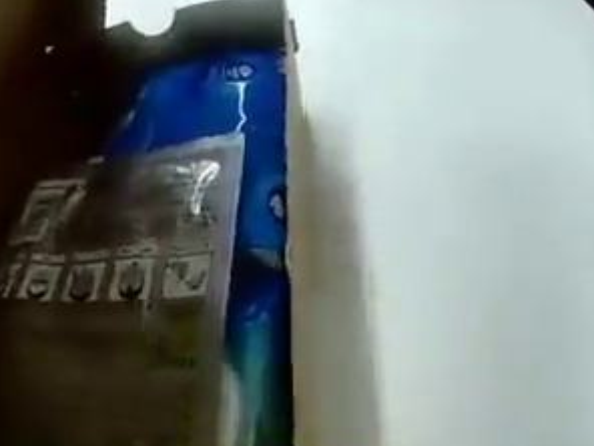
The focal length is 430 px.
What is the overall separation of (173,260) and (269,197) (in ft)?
0.147

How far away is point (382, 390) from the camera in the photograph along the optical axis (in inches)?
6.47

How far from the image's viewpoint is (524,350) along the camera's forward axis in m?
0.164

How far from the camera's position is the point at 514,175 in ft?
0.724

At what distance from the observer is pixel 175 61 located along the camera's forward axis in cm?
23.0

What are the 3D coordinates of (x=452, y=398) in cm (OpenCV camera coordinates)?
(6.6, 7.3, 15.8)

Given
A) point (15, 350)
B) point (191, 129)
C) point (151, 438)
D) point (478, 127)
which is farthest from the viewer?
point (478, 127)

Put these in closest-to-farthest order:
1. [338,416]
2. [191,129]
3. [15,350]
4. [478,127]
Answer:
1. [15,350]
2. [338,416]
3. [191,129]
4. [478,127]

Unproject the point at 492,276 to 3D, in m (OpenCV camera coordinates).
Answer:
(0.095, 0.024, 0.187)

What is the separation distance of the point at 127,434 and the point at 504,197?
21.2 centimetres

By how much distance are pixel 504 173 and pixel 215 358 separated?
7.48 inches

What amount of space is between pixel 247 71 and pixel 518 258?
16.8cm

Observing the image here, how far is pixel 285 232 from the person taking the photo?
15.9cm

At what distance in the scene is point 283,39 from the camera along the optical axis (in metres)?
0.222

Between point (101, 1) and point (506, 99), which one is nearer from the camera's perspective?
point (101, 1)

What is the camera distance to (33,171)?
0.198 metres

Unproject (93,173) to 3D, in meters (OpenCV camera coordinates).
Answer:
(-0.096, -0.025, 0.182)

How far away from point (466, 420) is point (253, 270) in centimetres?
10.8

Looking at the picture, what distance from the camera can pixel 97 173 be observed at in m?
0.182

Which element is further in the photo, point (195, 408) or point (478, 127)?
point (478, 127)

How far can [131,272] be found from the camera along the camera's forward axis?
5.68 inches

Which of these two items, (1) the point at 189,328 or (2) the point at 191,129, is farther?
(2) the point at 191,129

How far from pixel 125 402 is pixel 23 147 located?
156mm
